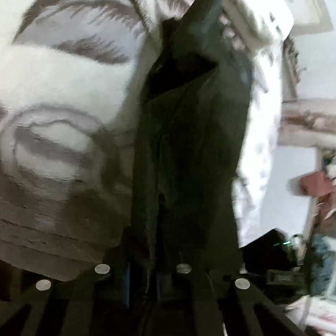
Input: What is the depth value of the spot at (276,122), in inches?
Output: 30.3 inches
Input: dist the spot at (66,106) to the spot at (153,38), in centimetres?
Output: 13.7 centimetres
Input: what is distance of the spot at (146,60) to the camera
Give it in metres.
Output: 0.196 metres
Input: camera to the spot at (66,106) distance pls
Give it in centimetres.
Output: 14.8 centimetres
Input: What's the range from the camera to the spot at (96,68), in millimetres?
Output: 160 millimetres
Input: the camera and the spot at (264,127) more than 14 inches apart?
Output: yes
